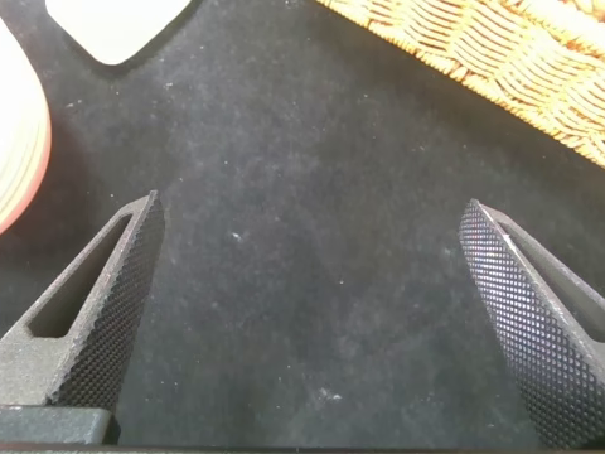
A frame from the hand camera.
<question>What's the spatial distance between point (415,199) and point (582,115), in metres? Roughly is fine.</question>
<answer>0.09 metres</answer>
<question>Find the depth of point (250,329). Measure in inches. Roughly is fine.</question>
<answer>8 inches</answer>
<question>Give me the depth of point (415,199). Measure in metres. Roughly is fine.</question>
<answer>0.22 metres</answer>
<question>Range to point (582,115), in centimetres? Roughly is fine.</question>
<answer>20 centimetres</answer>
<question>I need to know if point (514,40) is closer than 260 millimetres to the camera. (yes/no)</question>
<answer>Yes</answer>
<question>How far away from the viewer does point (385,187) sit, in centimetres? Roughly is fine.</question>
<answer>22 centimetres</answer>
